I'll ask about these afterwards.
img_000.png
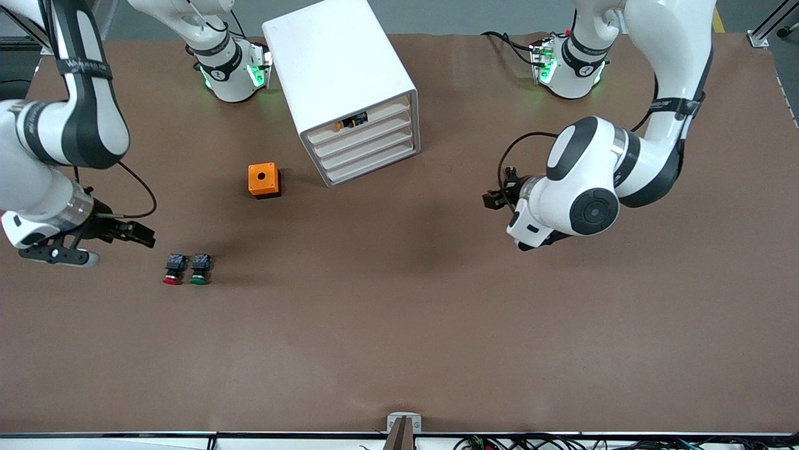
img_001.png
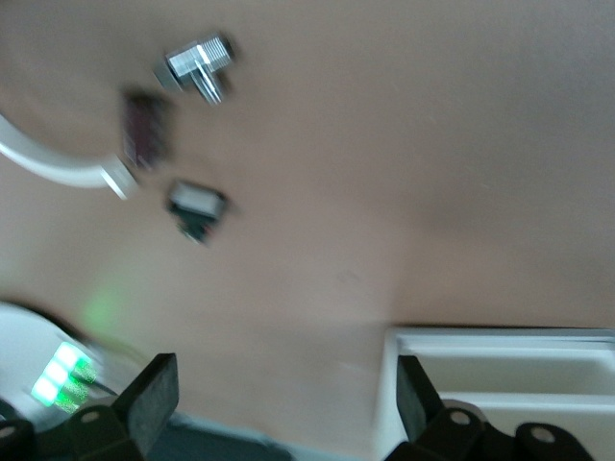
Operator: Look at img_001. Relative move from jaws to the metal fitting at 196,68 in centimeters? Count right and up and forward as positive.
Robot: (-7.2, +17.3, +11.9)
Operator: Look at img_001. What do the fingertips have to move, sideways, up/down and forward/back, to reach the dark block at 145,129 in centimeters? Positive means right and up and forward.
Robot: (-12.3, +13.5, +14.6)
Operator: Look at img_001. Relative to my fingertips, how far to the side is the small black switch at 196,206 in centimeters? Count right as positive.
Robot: -9.6
